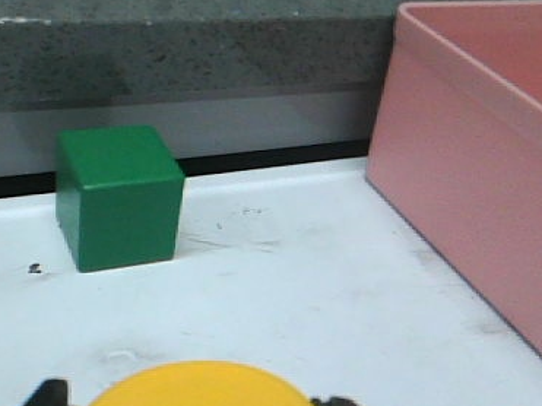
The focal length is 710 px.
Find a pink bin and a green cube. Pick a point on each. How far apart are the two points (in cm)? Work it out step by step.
Pink bin: pixel (522, 136), depth: about 31.3 cm
Green cube: pixel (120, 178), depth: about 31.8 cm
Offset in the image plane: about 17.6 cm
Depth offset = 31.8 - 31.3 = 0.5 cm
Straight-line distance = sqrt(offset in the image plane^2 + depth offset^2) = sqrt(17.6^2 + 0.5^2) = 17.6 cm
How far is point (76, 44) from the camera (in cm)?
33.4
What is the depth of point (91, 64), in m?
0.34
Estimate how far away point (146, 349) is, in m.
0.31
